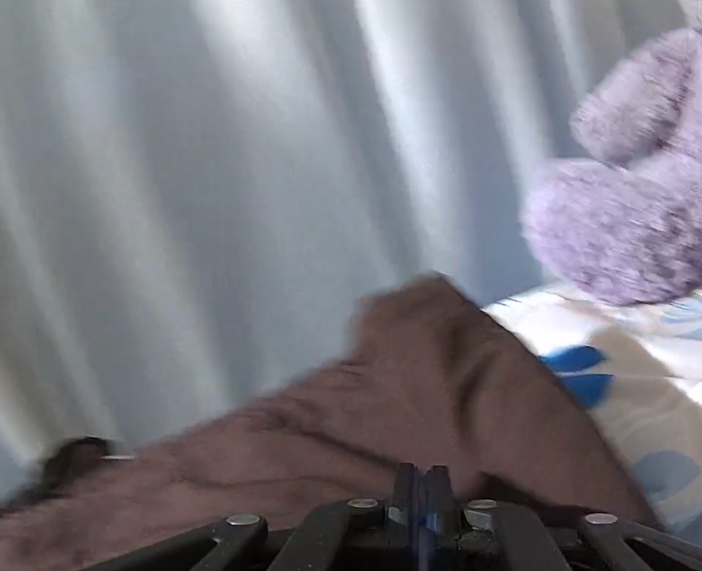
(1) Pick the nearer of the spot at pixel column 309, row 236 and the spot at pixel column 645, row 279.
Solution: The spot at pixel column 645, row 279.
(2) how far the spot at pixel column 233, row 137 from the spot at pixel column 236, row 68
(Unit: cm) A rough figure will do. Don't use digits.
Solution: Six centimetres.
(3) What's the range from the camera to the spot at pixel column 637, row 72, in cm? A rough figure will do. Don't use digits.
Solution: Thirty-two centimetres.
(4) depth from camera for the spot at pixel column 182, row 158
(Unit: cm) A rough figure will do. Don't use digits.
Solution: Forty-three centimetres.
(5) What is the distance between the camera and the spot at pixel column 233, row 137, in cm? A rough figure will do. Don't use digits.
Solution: Forty-three centimetres.
